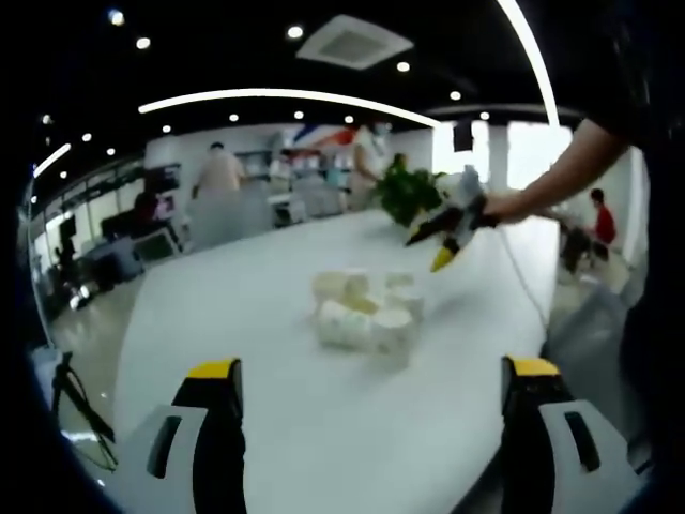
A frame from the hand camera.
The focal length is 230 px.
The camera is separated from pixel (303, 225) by 122.4 cm.
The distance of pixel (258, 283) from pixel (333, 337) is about 35.0 cm.
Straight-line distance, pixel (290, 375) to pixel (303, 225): 102.9 cm.
